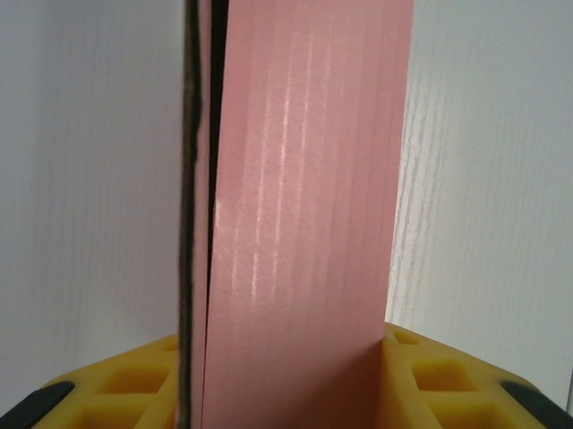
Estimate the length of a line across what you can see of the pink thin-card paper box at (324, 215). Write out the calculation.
Actual size ≈ 3.6 cm
Opposite edges: (215, 208), (394, 220)
Size in pixels = √((394 − 215)² + (220 − 208)²) = 179 px
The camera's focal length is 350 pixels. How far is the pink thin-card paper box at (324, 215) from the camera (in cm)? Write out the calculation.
Depth = focal length × actual size / size in pixels = 350 × 3.6 / 179 = 7.0 cm
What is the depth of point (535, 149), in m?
0.203
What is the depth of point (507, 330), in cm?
20.4
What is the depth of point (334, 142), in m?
0.068
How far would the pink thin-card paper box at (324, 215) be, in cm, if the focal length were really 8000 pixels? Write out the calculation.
Depth = focal length × actual size / size in pixels = 8000 × 3.6 / 179 = 160.9 cm
